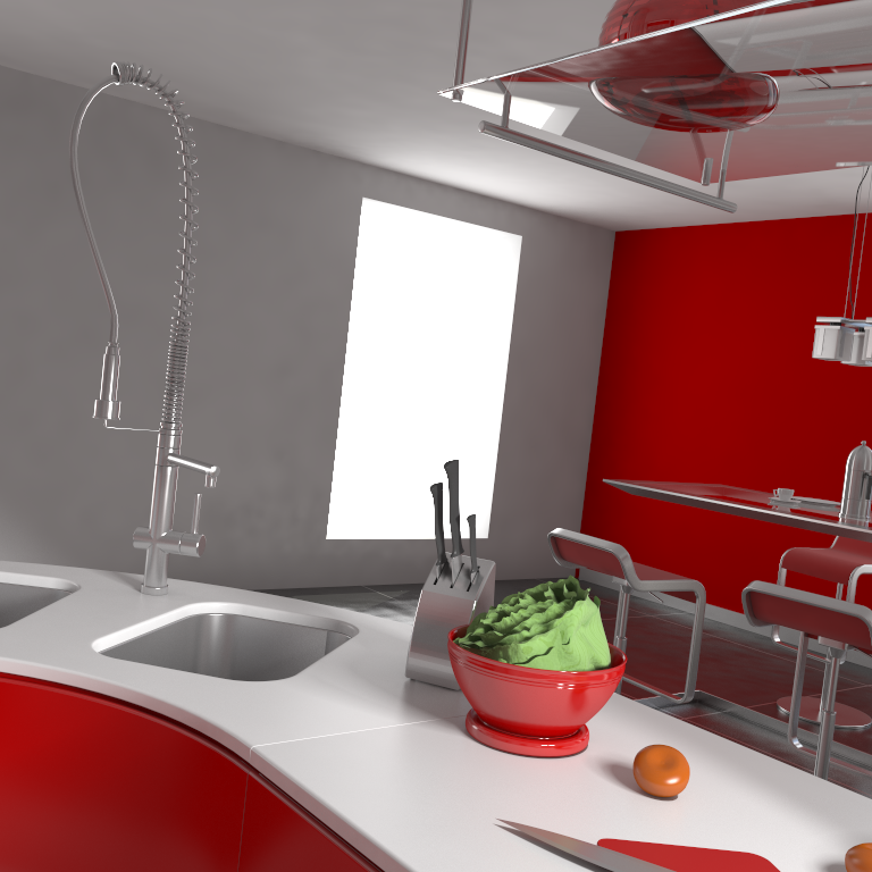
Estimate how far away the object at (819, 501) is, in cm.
418.5
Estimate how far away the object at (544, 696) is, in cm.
128.5
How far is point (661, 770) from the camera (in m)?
1.122
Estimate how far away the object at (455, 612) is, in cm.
151.3
